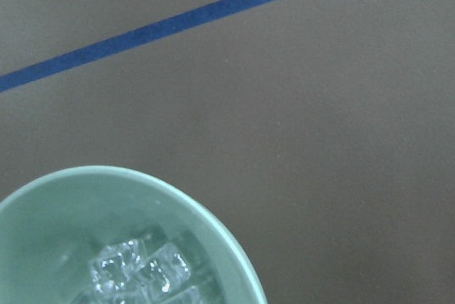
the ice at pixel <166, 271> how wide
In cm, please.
about 2.4 cm

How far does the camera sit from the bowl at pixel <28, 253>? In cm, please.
about 17.6 cm

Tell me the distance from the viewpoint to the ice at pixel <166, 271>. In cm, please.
about 18.4 cm

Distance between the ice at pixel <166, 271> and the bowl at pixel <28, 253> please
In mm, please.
about 62 mm

